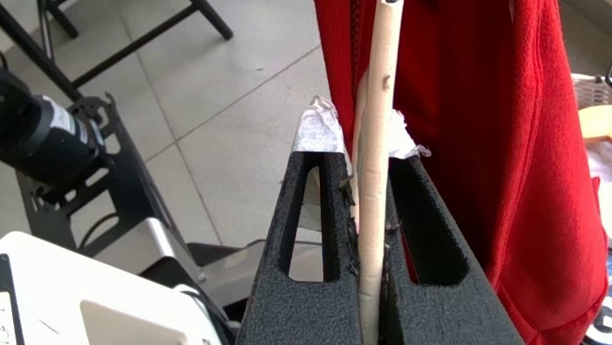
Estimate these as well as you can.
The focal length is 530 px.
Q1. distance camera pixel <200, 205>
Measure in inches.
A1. 45.5

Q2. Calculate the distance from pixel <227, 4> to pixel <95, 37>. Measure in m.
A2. 0.419

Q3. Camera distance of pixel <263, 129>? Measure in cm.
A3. 117.6

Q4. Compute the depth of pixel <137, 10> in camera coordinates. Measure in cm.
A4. 149.5

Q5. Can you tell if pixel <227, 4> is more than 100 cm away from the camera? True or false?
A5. True

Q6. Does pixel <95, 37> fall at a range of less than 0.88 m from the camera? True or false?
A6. False

